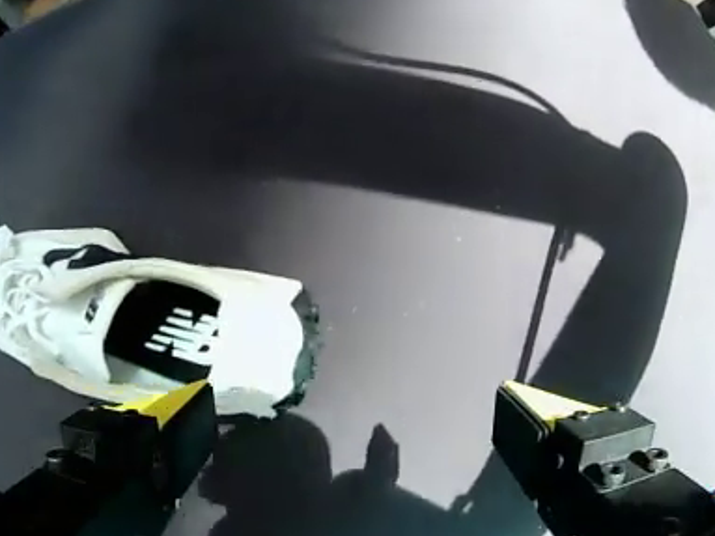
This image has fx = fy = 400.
The range from the camera to the shoe located at (129, 327) is 21.2 centimeters.
In terms of distance to the camera, between the surface at (71, 206) and the surface at (676, 73) the larger belongs to the surface at (676, 73).
The surface at (454, 434) lies at a distance from the shoe located at (129, 327) of about 22.4 centimeters.
In camera coordinates, the surface at (546, 176) has a depth of 28.0 centimeters.
In this image, the depth of the surface at (396, 232) is roughly 27.0 centimeters.
The estimated depth of the surface at (626, 374) from the camera is 26.0 centimeters.
In this image, the depth of the surface at (419, 197) is roughly 27.4 centimeters.
